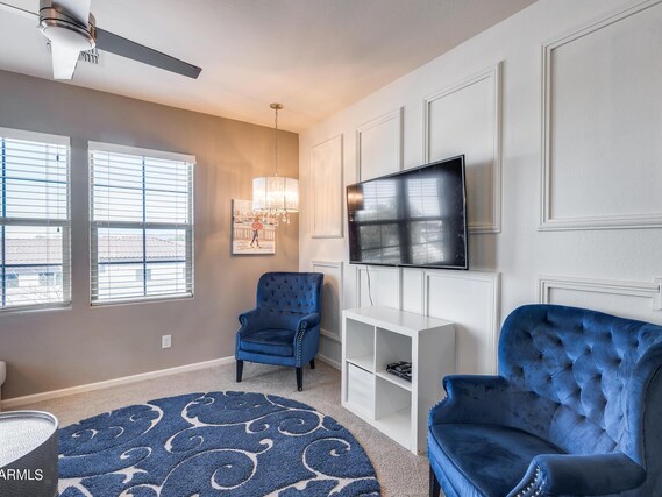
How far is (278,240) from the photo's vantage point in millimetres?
4162

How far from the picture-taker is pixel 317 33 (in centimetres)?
227

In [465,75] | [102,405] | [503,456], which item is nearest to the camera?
[503,456]

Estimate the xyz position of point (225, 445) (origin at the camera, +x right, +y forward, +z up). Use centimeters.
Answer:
(-68, 223, -126)

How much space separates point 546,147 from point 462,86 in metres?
0.78

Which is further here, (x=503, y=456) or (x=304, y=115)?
(x=304, y=115)

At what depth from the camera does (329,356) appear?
3762 mm

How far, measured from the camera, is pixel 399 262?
2677 mm

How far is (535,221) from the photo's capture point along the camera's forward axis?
1.99 meters

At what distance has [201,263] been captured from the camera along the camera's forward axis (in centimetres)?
364

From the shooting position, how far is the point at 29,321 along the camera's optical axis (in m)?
2.85

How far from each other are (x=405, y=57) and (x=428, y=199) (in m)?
1.10

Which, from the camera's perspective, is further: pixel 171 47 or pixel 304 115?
pixel 304 115

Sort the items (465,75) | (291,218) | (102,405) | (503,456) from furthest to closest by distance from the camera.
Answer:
(291,218)
(102,405)
(465,75)
(503,456)

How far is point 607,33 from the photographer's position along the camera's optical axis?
1.70 meters

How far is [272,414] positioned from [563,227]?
7.58 ft

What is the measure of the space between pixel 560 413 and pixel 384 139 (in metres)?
2.33

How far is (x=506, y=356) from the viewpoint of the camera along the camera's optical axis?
1807mm

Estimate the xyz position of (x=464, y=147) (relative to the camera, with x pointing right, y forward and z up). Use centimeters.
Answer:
(93, 239, 70)

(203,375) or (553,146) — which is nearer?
(553,146)

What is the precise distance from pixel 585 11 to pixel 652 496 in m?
2.18

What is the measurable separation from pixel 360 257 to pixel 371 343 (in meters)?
0.75

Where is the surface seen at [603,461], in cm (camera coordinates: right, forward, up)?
(90, 114, -71)
